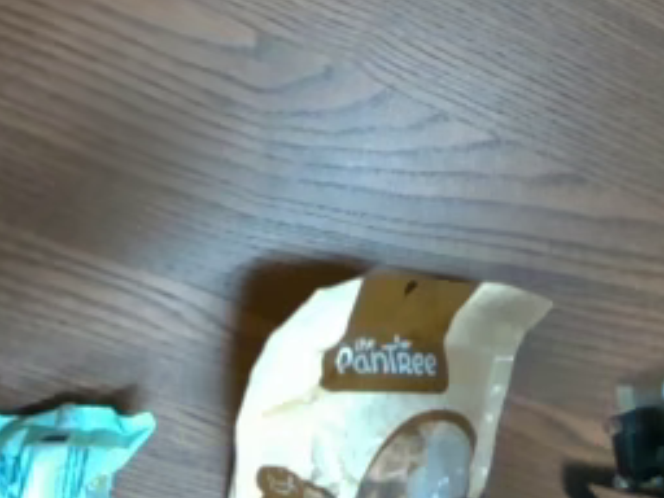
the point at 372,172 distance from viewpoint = 16 inches
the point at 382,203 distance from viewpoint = 16 inches
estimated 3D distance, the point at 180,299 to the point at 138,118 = 3 inches
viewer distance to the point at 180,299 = 16 inches
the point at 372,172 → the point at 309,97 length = 2 inches
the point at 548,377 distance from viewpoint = 18 inches
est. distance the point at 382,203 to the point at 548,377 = 5 inches
